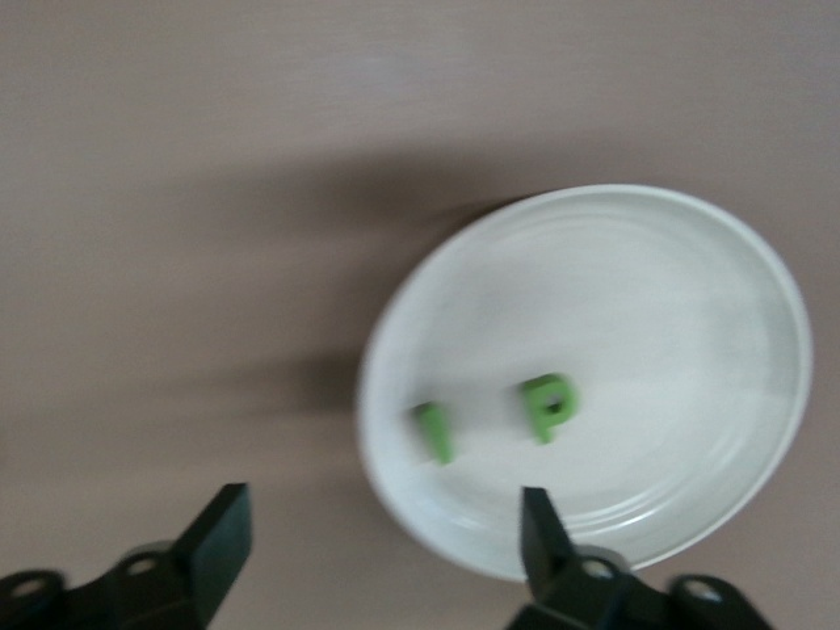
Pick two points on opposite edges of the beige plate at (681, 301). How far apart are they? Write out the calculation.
Actual span ~ 19.7 cm
Edges: (357, 401), (812, 359)
Span in the image = sqrt((812 - 357)**2 + (401 - 359)**2) = 457 px
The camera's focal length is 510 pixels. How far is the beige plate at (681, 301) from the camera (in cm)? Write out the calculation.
Depth = focal length * actual span / span in the image = 510 * 19.7 / 457 = 22.0 cm
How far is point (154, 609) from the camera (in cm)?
9.3
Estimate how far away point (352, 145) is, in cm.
20.8
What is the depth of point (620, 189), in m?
0.194
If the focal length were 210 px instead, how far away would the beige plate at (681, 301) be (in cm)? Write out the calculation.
Depth = focal length * actual span / span in the image = 210 * 19.7 / 457 = 9.1 cm
